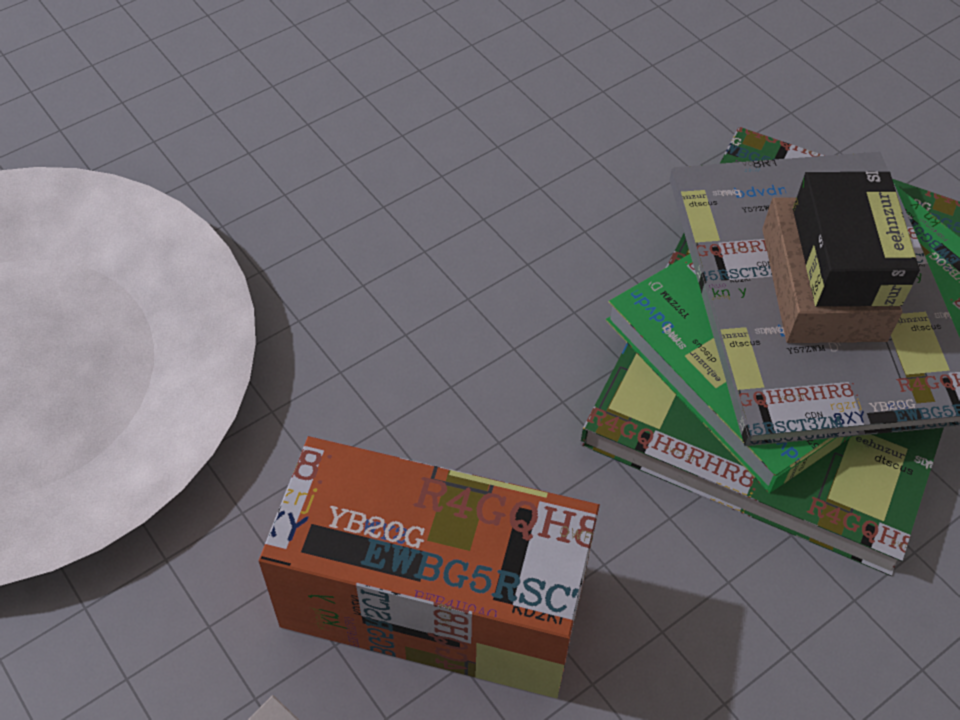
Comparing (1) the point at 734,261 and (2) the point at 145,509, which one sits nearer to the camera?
(2) the point at 145,509

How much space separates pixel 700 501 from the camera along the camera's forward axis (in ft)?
1.923

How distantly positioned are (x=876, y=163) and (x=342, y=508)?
1.188ft

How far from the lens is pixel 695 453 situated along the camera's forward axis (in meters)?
0.582

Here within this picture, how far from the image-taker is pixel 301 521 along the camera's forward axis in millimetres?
496

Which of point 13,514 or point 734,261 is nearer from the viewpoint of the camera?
point 13,514

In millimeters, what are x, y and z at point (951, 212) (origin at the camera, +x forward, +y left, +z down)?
(674, -267, -84)

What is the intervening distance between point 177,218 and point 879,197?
0.371 m

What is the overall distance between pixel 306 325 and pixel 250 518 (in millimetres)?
118

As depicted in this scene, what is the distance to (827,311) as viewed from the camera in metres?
0.567

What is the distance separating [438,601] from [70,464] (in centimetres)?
22.1

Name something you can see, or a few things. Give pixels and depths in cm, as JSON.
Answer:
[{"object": "book", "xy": [808, 373], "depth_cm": 57.7}]

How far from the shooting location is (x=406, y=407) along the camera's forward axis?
615mm

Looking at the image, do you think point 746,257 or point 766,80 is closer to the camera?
point 746,257

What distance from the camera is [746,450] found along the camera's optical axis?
1.878ft

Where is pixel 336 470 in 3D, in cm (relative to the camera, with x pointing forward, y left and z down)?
(51.0, 6.2, 4.7)

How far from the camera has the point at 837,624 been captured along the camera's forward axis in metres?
0.551

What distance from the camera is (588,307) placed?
25.73 inches
